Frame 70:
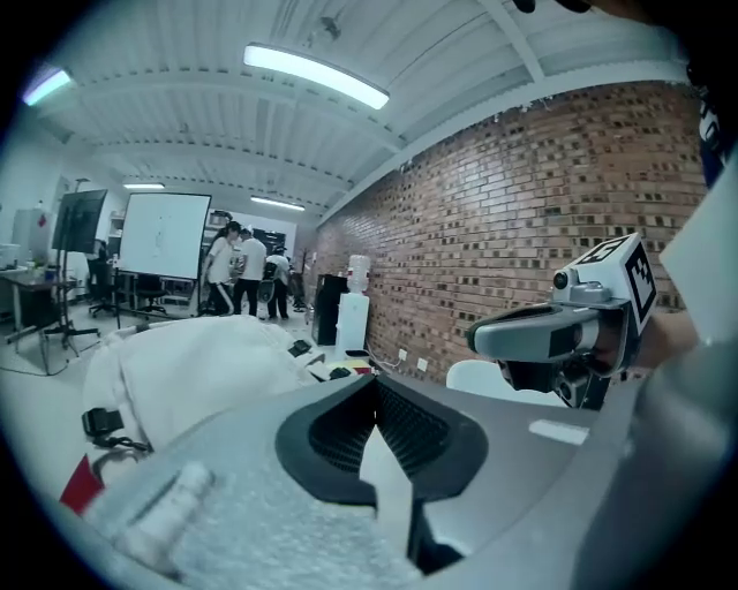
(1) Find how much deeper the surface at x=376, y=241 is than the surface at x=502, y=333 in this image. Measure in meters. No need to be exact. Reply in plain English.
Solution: 2.0 m, approximately.
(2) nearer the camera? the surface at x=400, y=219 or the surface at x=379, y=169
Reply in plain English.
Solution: That's the surface at x=400, y=219.
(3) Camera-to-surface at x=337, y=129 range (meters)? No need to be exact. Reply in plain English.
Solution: The depth is 1.7 m.
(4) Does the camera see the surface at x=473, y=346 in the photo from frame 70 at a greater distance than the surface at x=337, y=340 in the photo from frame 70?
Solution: No
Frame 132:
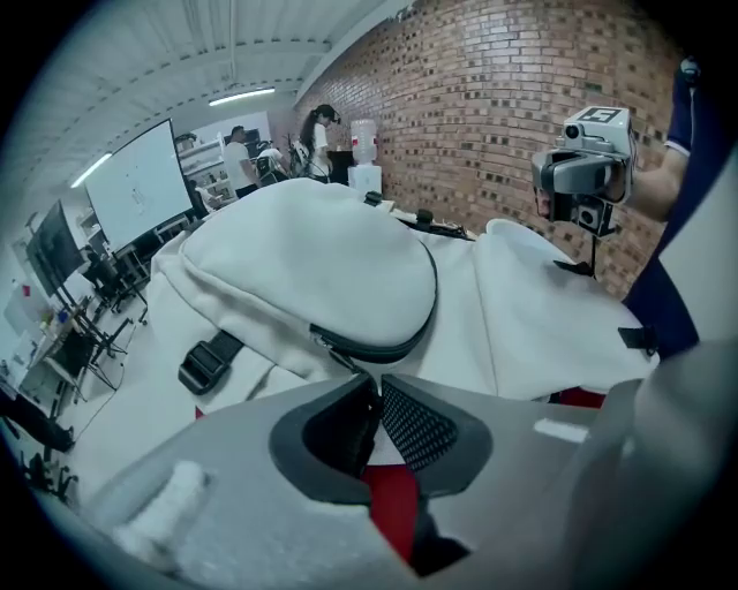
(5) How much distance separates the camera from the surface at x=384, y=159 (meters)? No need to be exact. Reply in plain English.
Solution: 1.6 m from the camera.
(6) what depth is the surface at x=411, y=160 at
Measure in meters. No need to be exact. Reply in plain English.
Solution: The camera is 1.3 m from the surface at x=411, y=160.
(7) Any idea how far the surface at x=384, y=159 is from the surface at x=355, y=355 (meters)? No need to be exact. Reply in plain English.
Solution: Best guess: 2.1 m.
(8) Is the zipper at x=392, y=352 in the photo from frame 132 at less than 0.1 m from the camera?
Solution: No
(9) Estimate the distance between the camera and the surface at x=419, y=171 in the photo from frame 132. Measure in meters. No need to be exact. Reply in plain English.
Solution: I'd estimate 1.3 m.
